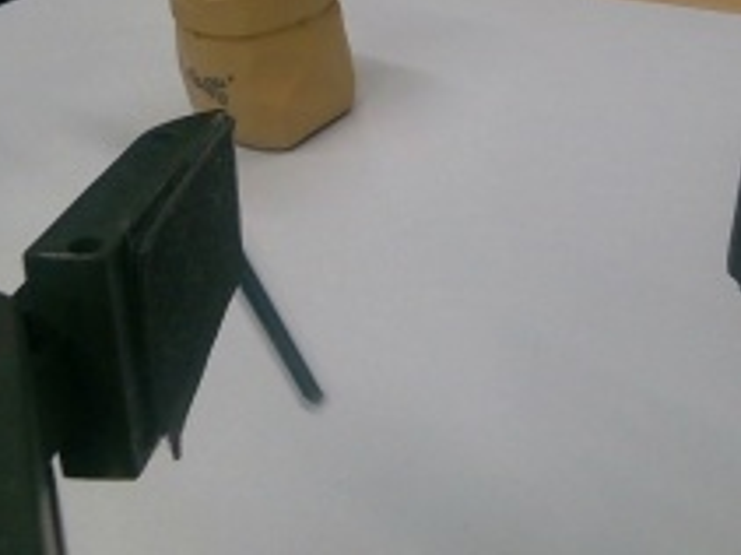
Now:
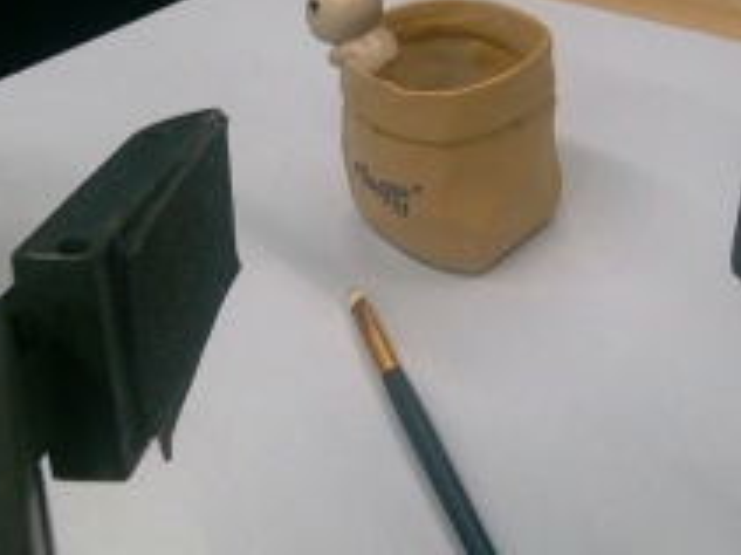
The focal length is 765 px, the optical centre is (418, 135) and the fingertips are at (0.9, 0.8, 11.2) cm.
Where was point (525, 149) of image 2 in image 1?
[314, 43]
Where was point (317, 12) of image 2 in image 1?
out of view
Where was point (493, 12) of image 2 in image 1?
out of view
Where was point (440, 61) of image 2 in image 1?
out of view
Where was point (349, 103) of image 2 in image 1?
[178, 21]
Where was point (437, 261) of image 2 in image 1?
[253, 142]
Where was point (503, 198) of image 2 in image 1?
[301, 82]
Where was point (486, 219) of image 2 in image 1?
[287, 100]
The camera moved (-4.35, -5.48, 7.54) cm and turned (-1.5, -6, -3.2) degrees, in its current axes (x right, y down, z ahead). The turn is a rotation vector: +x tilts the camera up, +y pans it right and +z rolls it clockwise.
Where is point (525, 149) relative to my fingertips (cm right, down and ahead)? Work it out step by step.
In image 1: (314, 43)
Lens distortion: small
With the camera's turn undone = (314, 43) rotated by (1.5, 6, 3.2) degrees = (400, 20)
Shift in y = 20 − 149 = -129 px
Pixels from centre = 20 − 135 = -115 px
Depth = (focal length × move down − pixels from centre × move ahead) ÷ shift = (765 × (-5.48) − (-115) × 7.54) ÷ (-129) = (-4192.2 − (-867.1)) ÷ (-129) = -3325.1 ÷ (-129) = 25.8 cm
Right of the camera = (x − centre x) × depth ÷ focal length = (525 − 418) × 25.8 ÷ 765 = 3.6 cm
Down from the camera = (y − centre y) × depth ÷ focal length = (149 − 135) × 25.8 ÷ 765 = 0.5 cm
From the fingertips = (right, down, depth) − fingertips = (3.6, 0.5, 25.8) − (0.9, 0.8, 11.2) = (2.7, -0.3, 14.6) cm
Between the fingers? no
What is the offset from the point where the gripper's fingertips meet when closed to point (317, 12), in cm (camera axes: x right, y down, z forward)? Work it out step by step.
In image 1: out of view, so can't triangulate
Estimated depth ≈ 25.7 cm
Right of the camera = (x − centre x) × depth ÷ focal length = (317 − 418) × 25.7 ÷ 765 = -3.4 cm
Down from the camera = (y − centre y) × depth ÷ focal length = (12 − 135) × 25.7 ÷ 765 = -4.1 cm
From the fingertips = (right, down, depth) − fingertips = (-3.4, -4.1, 25.7) − (0.9, 0.8, 11.2) = (-4.3, -4.9, 14.5) cm
Between the fingers? no
